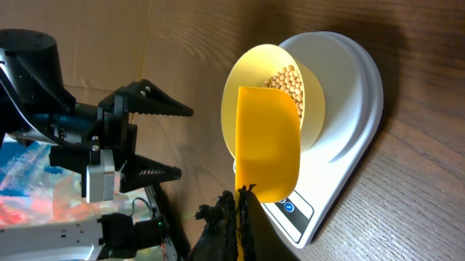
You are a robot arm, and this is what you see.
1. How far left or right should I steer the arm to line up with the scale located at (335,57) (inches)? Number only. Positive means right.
+3.6
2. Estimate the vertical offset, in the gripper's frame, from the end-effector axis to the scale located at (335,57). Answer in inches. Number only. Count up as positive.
+1.7
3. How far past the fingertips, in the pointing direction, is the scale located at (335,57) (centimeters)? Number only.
14.5
